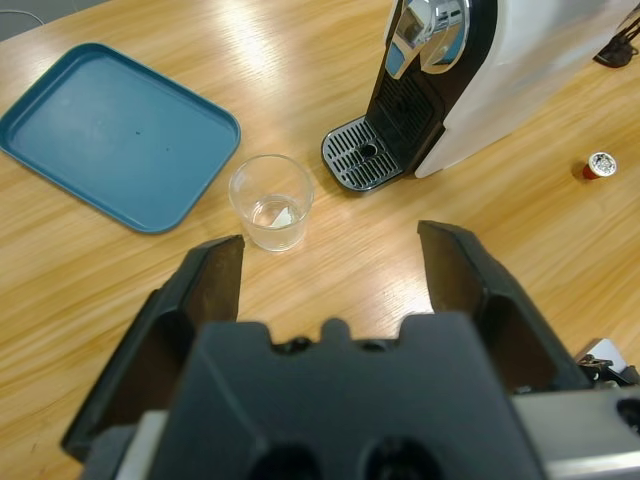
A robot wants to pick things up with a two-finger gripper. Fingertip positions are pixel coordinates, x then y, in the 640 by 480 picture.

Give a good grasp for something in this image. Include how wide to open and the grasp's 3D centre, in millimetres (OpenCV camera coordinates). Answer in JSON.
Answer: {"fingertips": [[582, 152], [604, 186]], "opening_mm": 54, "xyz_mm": [364, -123, 398]}

